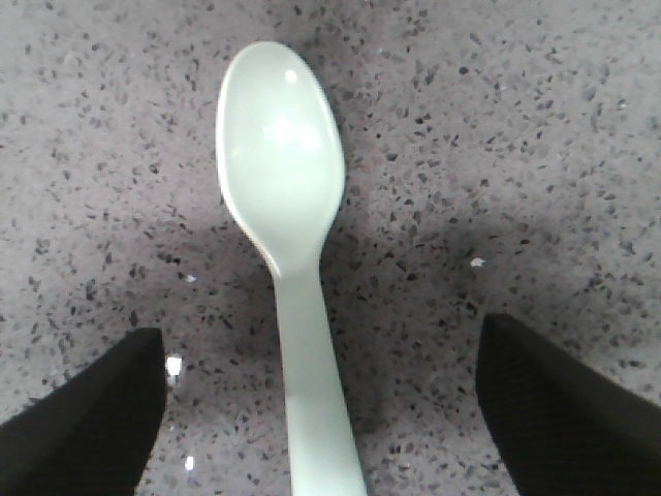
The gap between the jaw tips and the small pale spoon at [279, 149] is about 0.054 m.
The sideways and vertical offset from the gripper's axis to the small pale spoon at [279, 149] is 0.011 m to the left and 0.041 m up.
